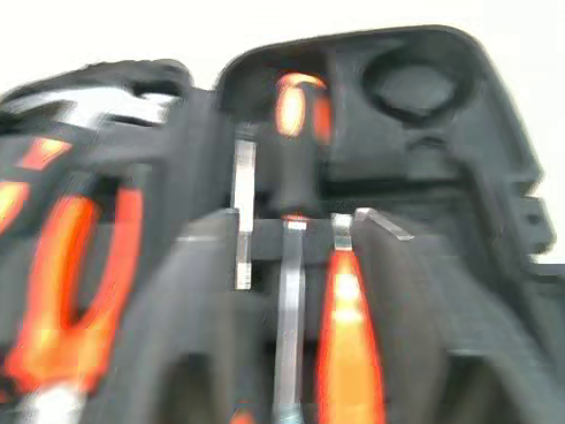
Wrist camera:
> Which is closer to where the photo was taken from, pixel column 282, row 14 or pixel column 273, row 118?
pixel column 273, row 118
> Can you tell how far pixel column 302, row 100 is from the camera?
21.8 centimeters
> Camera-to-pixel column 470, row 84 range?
20.7 centimeters
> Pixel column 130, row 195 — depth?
19.7 centimeters
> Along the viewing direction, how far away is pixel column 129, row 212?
19.2 centimeters
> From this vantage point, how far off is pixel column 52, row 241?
19.3 centimeters
